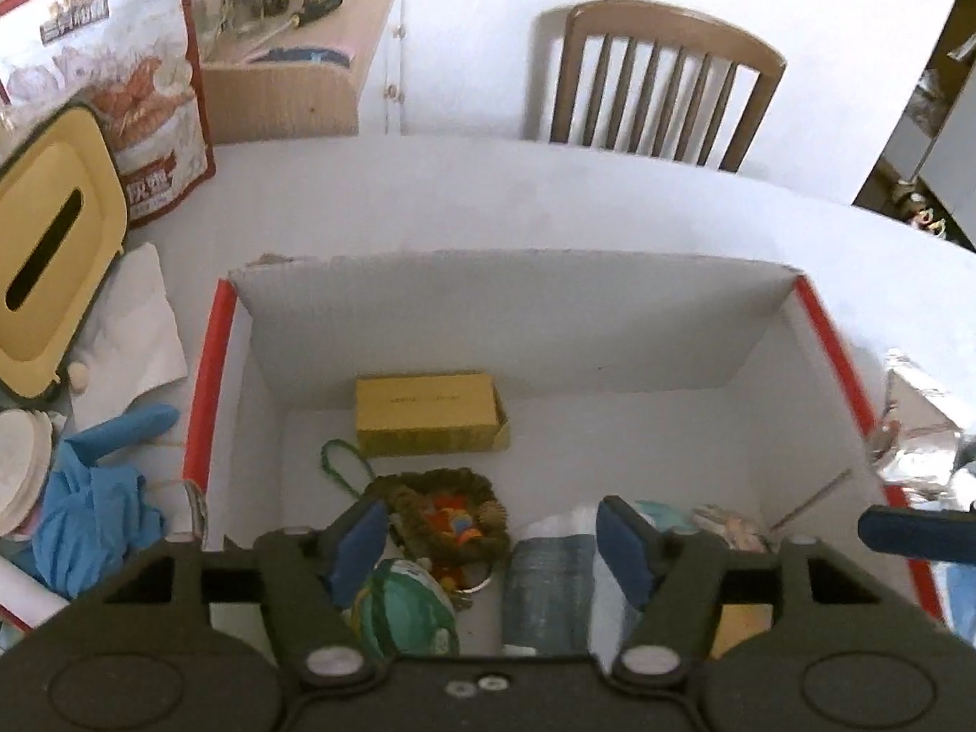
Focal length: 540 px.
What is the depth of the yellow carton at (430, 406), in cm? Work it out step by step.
Actual span ≈ 4.0 cm
Edge pixels: (429, 374), (433, 453)
Span in pixels = √((433 - 429)² + (453 - 374)²) = 79 px
Distance = focal length × actual span / span in pixels = 540 × 4.0 / 79 = 27.3 cm
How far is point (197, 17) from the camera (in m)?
0.448
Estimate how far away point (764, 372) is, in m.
0.276
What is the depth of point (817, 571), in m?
0.080
